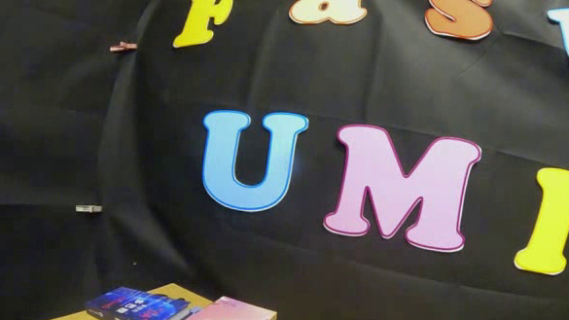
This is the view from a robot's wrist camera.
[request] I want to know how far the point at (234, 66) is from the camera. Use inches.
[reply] 38.3 inches.
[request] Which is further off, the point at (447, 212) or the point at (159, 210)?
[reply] The point at (159, 210).
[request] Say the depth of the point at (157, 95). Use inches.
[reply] 43.5 inches.
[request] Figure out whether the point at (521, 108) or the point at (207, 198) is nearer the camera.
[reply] The point at (521, 108).
